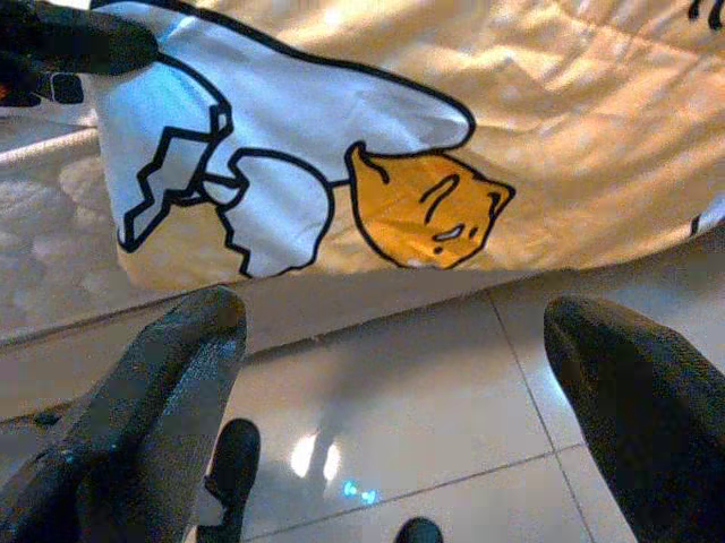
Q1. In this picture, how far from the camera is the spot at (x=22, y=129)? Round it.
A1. approximately 29 centimetres

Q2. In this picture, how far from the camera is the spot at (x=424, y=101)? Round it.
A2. approximately 30 centimetres

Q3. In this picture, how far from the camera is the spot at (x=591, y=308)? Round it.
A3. approximately 9 centimetres

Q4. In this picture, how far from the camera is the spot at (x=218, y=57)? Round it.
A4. approximately 25 centimetres

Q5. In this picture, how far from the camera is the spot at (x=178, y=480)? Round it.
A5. approximately 7 centimetres

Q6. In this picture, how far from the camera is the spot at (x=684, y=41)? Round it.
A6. approximately 29 centimetres

